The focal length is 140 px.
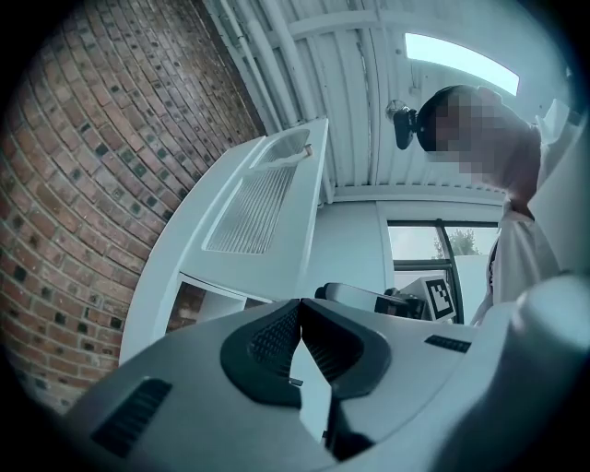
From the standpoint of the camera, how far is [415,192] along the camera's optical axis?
148.7cm

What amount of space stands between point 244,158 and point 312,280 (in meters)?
1.275

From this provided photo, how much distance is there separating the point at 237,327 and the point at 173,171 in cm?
70.3

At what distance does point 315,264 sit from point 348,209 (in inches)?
34.69

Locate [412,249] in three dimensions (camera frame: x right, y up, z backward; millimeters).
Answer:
(1582, -227, -1559)

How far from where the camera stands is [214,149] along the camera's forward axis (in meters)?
0.644

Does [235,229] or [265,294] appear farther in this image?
[235,229]

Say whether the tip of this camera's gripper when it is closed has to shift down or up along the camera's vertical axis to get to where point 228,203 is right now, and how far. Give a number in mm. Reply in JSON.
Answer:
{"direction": "up", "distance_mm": 132}

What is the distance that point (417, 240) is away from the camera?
62.94 inches

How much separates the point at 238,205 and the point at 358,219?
1.643 metres

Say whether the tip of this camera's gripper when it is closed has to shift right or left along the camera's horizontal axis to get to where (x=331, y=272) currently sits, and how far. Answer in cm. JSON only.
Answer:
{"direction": "right", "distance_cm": 36.8}

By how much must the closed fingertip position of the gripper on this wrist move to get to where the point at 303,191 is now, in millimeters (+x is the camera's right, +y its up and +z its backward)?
(7, 126, -130)

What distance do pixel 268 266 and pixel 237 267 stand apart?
0.058 metres

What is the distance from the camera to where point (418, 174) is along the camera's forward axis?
4.630 feet

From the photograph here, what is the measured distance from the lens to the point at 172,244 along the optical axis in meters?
0.310

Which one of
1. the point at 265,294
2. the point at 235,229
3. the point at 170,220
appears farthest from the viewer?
the point at 170,220

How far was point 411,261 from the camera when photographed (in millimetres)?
1458

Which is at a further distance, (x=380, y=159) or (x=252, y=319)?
(x=380, y=159)

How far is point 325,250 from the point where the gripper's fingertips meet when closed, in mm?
1503

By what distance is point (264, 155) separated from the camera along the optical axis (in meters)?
0.476

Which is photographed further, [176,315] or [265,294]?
[176,315]

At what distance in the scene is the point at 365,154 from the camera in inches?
57.60

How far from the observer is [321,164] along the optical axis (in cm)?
28.2

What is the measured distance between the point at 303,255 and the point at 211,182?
0.475 meters

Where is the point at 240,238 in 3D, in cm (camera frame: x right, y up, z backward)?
(-10.4, -1.1, -25.2)

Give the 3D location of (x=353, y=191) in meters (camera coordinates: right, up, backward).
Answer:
(0.809, 0.577, -1.822)

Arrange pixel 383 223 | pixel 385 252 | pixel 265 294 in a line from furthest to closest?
pixel 383 223
pixel 385 252
pixel 265 294
